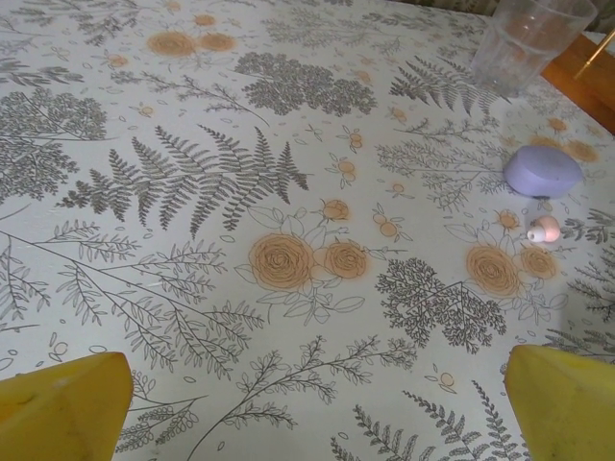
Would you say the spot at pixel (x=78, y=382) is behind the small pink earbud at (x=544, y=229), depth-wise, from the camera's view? nope
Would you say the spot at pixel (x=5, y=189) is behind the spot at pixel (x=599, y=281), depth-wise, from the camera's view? nope
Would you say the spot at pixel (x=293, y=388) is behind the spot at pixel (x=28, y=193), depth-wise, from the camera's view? nope
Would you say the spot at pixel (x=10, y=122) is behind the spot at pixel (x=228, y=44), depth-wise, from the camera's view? nope
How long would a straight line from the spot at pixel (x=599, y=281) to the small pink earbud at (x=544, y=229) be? 5.5 centimetres
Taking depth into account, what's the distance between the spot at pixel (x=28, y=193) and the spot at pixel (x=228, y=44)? 22.1 centimetres
